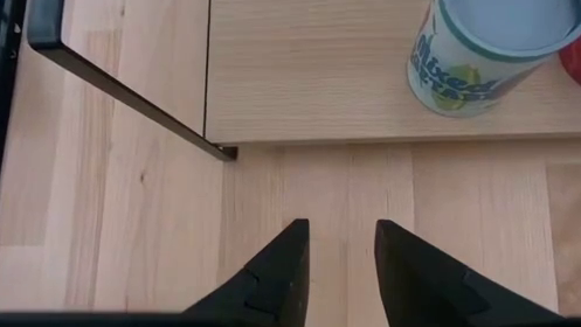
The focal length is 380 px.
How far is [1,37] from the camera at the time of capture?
340 millimetres

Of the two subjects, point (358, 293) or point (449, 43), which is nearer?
point (449, 43)

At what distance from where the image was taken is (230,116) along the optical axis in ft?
0.824

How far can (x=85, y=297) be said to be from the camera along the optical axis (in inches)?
11.16

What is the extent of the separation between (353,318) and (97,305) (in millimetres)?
187

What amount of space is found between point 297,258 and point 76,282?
27.2 cm

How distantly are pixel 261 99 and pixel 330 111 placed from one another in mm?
46

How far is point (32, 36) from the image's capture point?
12.0 centimetres

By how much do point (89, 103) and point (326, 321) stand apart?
0.835 ft

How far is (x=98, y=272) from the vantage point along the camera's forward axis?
28.6 cm

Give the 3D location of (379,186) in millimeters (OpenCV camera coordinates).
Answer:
(65, 17, 274)

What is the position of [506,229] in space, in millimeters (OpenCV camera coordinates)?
(151, 46, 255)

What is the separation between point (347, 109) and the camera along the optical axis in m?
0.243

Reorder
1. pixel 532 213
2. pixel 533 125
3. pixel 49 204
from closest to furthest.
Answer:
1. pixel 533 125
2. pixel 532 213
3. pixel 49 204

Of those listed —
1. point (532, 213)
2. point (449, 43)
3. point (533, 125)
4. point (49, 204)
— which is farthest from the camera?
point (49, 204)

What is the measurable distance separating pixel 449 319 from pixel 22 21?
1.385 ft

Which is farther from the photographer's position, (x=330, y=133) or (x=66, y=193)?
(x=66, y=193)

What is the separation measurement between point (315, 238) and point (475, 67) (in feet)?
0.511

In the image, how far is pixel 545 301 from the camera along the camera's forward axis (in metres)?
0.241

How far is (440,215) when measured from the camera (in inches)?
10.38

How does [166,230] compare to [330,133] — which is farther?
[166,230]

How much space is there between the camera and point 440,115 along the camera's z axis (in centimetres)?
23.5

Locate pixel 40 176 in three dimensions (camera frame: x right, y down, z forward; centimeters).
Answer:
(-19.9, 1.1, 31.0)
